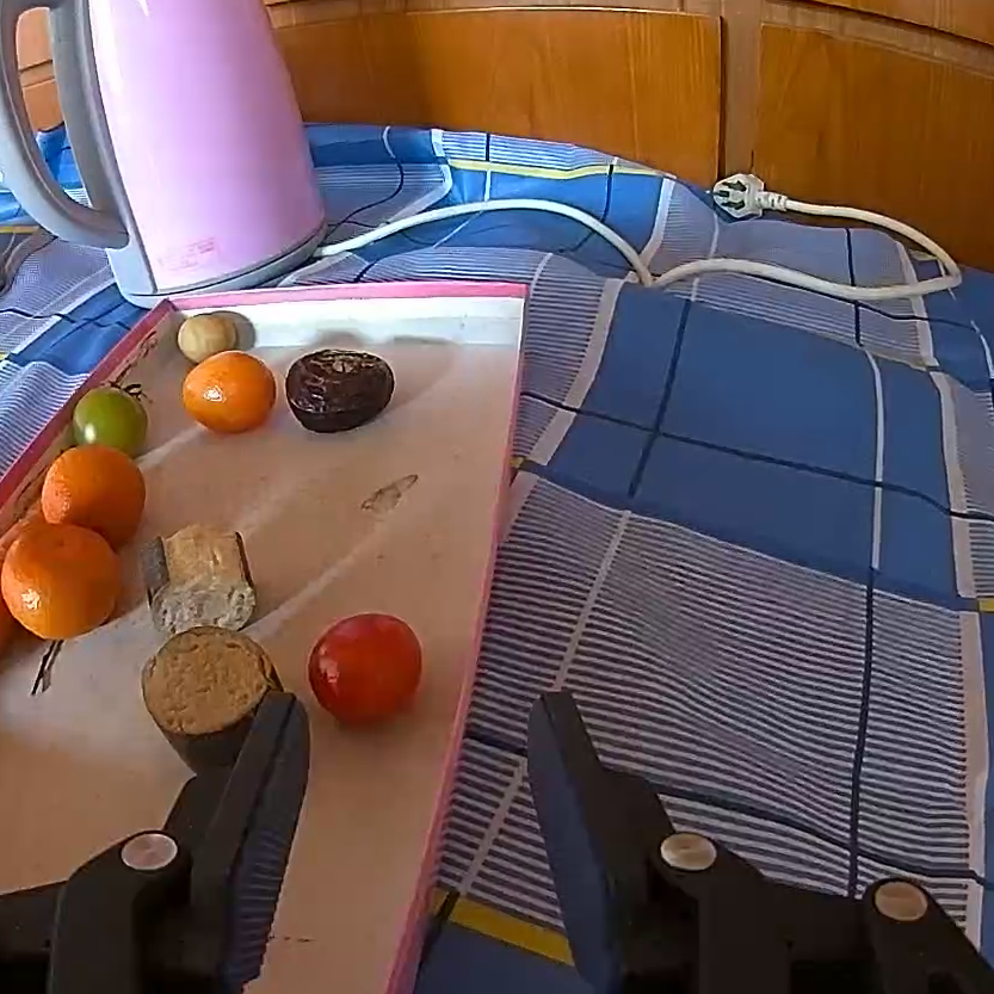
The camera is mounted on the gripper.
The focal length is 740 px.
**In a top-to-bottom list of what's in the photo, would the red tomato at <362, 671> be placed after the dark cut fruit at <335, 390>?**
Yes.

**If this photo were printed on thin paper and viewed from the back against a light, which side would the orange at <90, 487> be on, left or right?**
Right.

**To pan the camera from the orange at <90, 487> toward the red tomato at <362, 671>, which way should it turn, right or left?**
Right.

